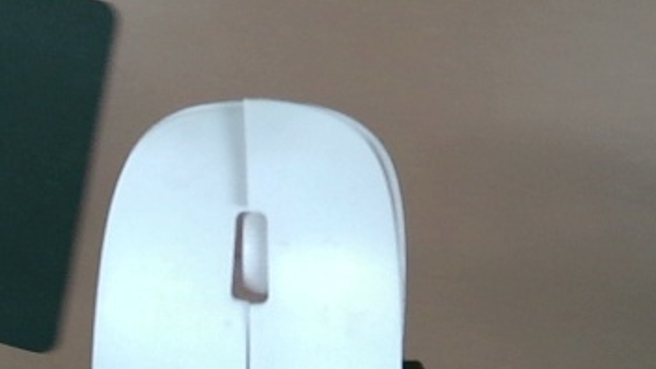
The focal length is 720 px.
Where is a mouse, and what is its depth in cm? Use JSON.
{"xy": [250, 287], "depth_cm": 13.1}
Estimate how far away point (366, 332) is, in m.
0.132
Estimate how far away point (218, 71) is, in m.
0.401
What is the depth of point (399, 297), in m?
0.134
